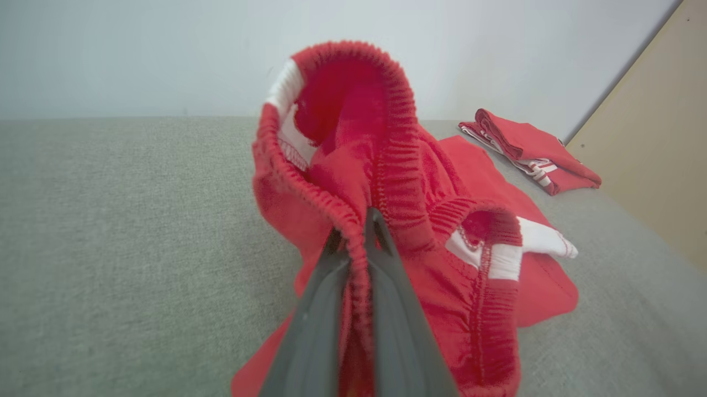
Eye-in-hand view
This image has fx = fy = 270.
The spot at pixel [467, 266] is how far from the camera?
about 14.9 cm
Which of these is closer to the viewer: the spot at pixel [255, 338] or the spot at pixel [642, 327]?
the spot at pixel [255, 338]
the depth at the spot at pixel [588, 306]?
about 21.4 cm
